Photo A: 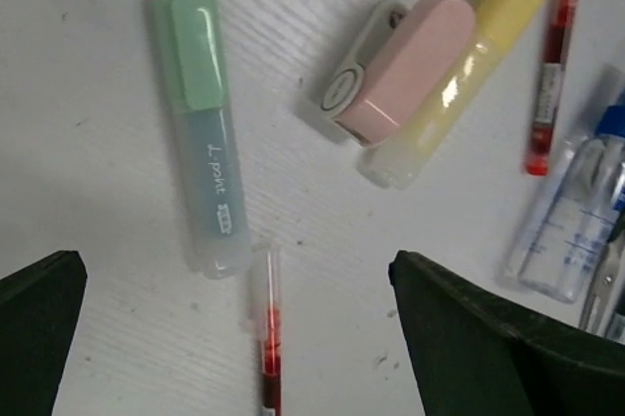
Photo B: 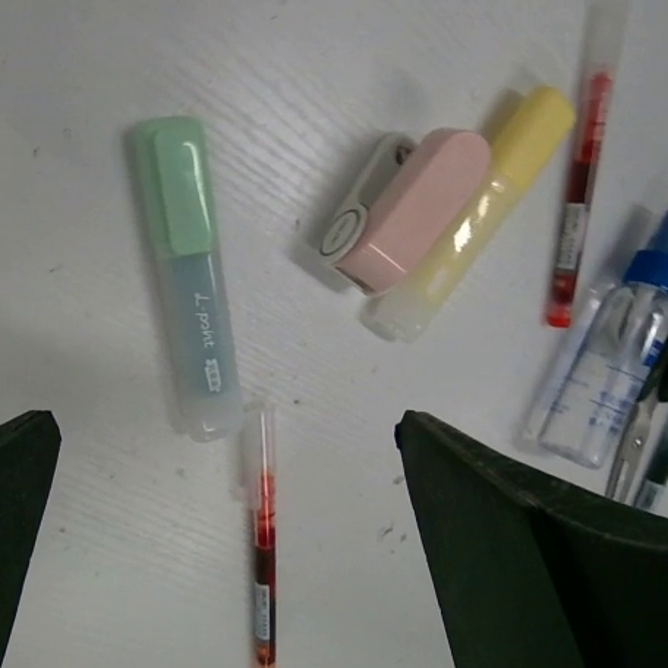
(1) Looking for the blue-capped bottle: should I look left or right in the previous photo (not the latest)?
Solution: Right.
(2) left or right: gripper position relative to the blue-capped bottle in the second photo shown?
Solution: Left.
